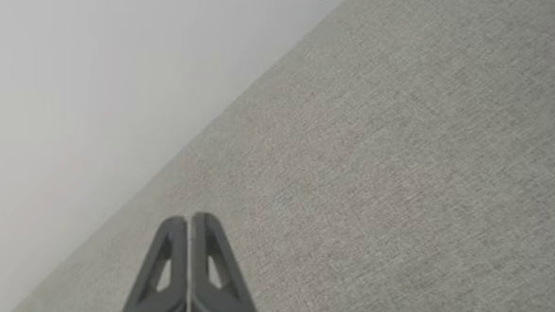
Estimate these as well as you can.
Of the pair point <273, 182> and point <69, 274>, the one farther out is point <69, 274>.
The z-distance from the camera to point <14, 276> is 56.4 cm.
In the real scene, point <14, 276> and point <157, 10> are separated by 39.3 cm, point to point.
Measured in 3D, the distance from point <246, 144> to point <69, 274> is 26.2 cm.
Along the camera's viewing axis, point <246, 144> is 36.5 cm out.
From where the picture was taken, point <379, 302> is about 21.3 cm away.
